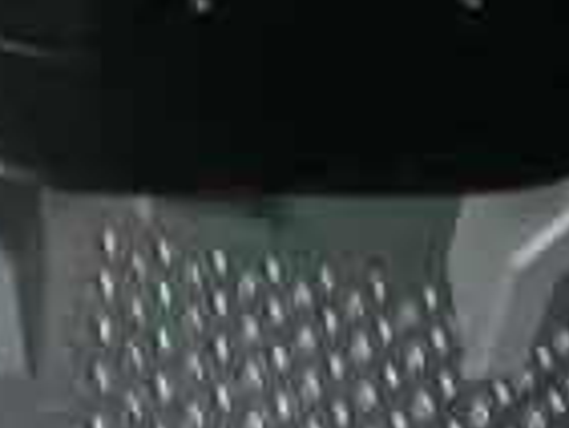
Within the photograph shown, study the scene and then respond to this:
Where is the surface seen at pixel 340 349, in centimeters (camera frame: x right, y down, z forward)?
(1.9, 4.7, 42.5)

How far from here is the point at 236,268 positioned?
0.44 m

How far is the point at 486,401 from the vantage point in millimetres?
427

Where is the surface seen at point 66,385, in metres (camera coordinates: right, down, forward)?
(-0.068, 0.054, 0.379)

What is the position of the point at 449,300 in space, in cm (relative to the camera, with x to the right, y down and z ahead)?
(6.1, 3.2, 45.9)

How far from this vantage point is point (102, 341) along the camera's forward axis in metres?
0.40

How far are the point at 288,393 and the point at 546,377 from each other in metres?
0.10

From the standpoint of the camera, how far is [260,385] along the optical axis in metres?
0.40

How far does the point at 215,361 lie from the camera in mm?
404

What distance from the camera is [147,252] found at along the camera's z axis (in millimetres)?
431

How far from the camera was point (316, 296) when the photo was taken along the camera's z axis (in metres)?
0.44

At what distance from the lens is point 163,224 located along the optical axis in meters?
0.44

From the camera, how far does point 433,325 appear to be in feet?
1.47
